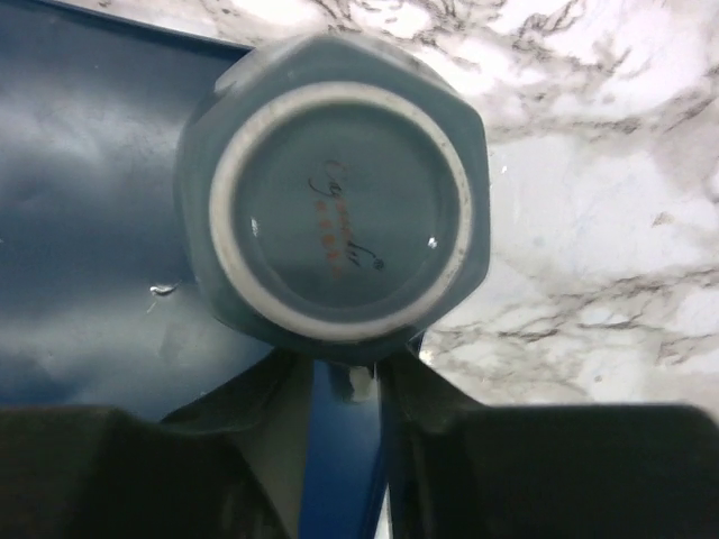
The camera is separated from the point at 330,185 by 4 inches.
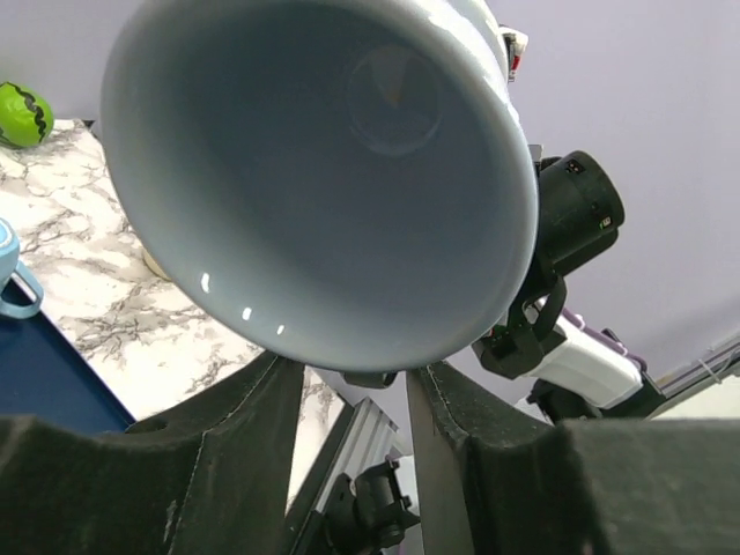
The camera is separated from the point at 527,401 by 21 inches.
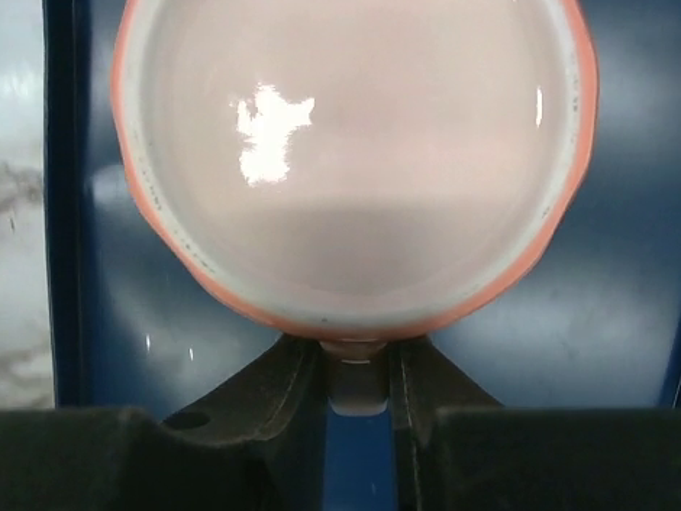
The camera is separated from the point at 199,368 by 8 inches.
